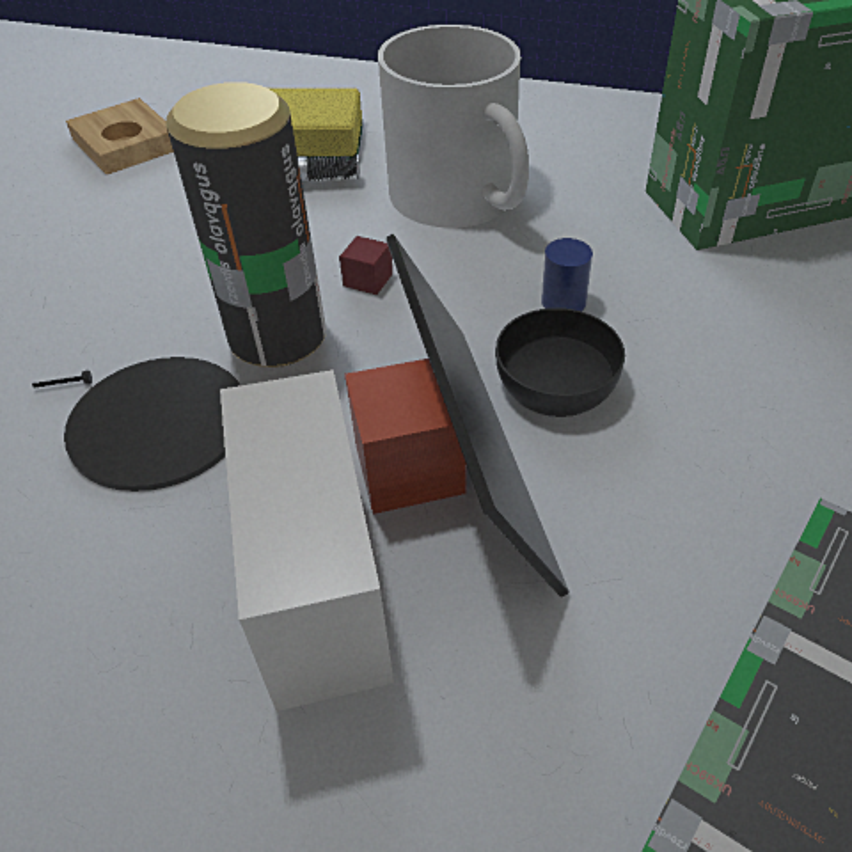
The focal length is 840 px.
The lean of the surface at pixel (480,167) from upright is 0°.
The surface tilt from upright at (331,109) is 90°.
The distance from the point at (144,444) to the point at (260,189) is 5 inches.
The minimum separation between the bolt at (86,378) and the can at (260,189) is 3 inches.
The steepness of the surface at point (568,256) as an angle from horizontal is 1°.
